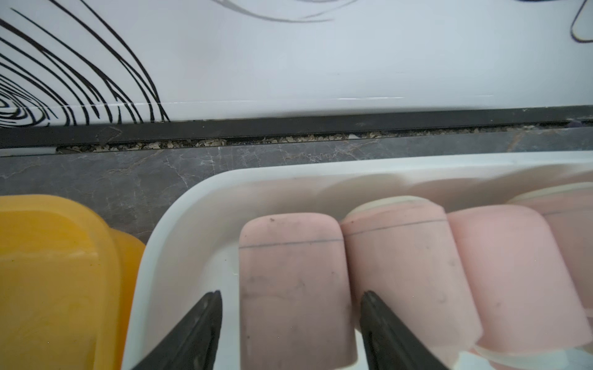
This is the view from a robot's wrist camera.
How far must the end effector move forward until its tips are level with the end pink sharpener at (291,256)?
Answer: 10 mm.
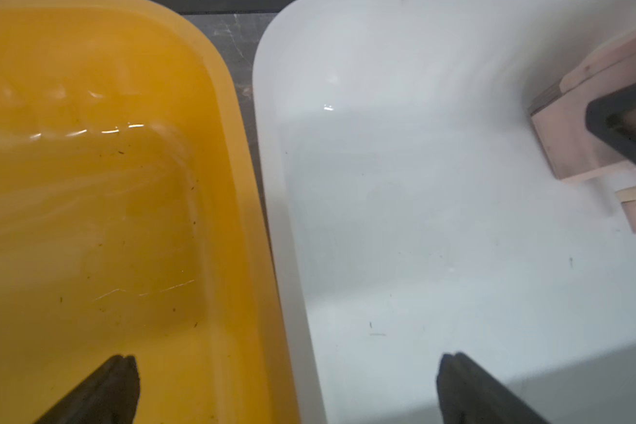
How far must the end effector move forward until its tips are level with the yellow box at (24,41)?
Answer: 80 mm.
